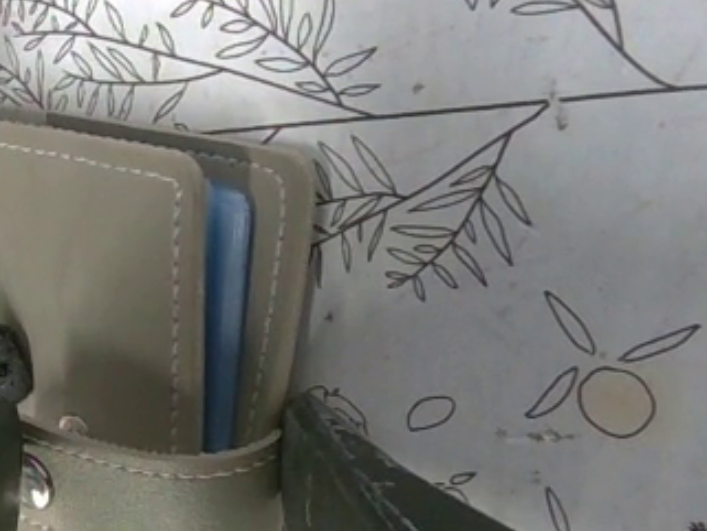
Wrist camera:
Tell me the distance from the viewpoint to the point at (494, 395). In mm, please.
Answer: 137 mm
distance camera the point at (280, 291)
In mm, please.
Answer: 143 mm
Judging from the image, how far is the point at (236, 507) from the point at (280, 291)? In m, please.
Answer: 0.033 m
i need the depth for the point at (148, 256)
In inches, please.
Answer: 5.4 in
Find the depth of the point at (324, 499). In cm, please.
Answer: 11.2 cm
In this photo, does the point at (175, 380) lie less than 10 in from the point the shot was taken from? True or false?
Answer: true
